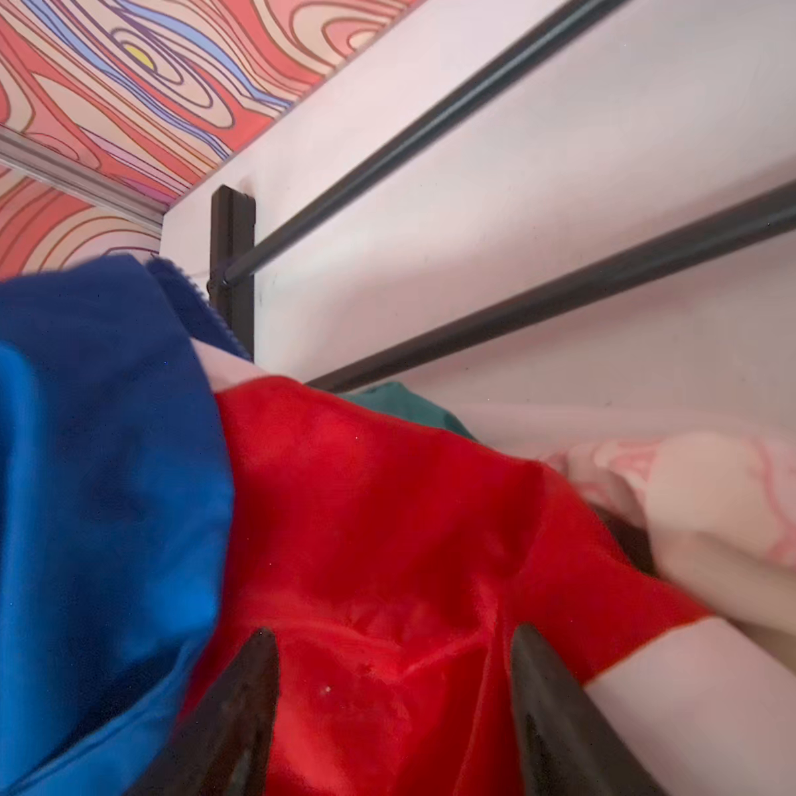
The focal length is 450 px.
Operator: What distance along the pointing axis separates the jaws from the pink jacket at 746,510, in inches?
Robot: Approx. 0.5 inches.
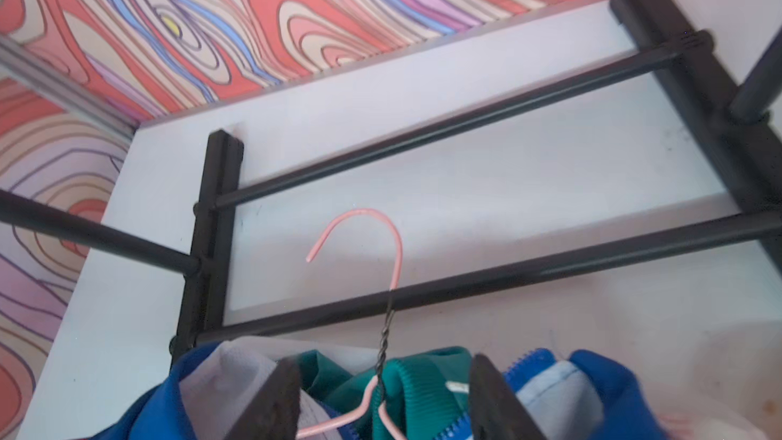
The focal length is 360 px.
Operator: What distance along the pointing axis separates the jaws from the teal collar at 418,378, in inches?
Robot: Approx. 2.3 inches.
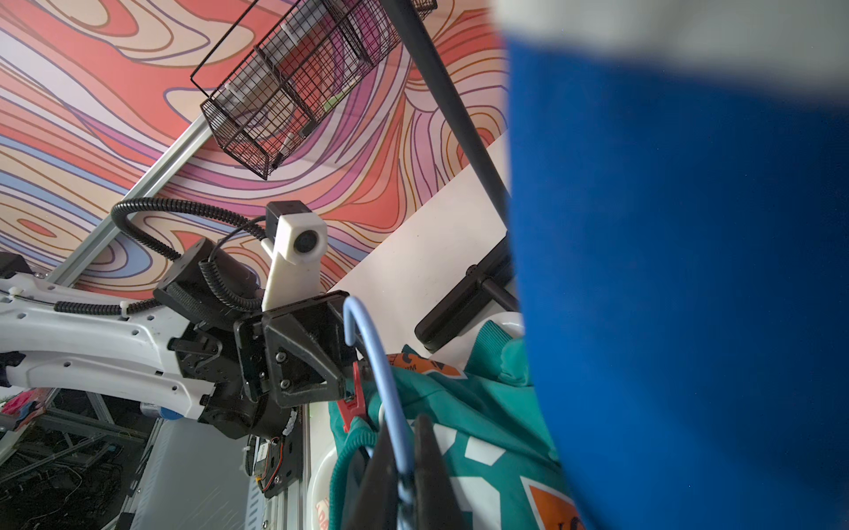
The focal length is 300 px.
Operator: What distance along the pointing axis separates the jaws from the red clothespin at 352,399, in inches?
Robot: Approx. 3.1 inches.
